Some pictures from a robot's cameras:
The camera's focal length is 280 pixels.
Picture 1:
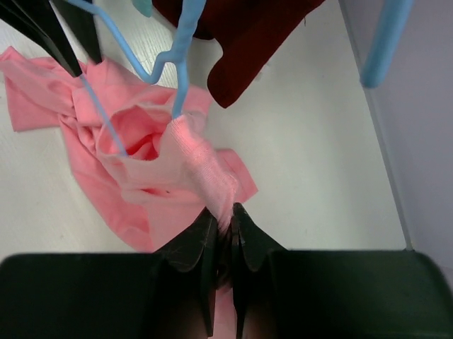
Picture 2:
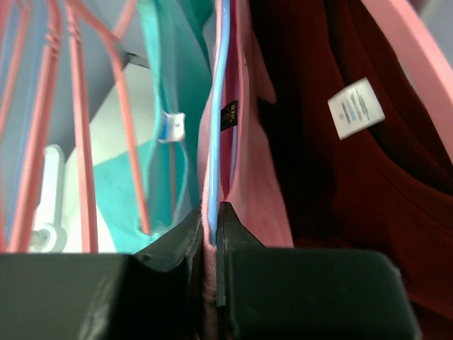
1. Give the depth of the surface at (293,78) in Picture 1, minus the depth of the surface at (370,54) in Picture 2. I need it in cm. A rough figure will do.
34 cm
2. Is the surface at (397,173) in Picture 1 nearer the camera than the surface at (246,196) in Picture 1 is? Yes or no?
no
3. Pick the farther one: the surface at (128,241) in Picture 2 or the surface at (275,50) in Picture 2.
the surface at (128,241) in Picture 2
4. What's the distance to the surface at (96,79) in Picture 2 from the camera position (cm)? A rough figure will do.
60 cm
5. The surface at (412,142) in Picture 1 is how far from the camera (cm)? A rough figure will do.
57 cm
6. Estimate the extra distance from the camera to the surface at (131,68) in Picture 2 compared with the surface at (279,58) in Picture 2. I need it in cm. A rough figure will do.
37 cm
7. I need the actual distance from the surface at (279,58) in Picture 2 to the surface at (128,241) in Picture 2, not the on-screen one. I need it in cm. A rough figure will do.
38 cm
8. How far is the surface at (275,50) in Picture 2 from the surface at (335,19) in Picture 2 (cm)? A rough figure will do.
8 cm
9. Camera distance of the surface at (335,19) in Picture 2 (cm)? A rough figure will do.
18 cm
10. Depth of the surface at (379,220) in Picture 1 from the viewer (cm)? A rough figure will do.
61 cm
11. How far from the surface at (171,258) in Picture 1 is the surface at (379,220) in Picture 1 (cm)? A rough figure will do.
65 cm
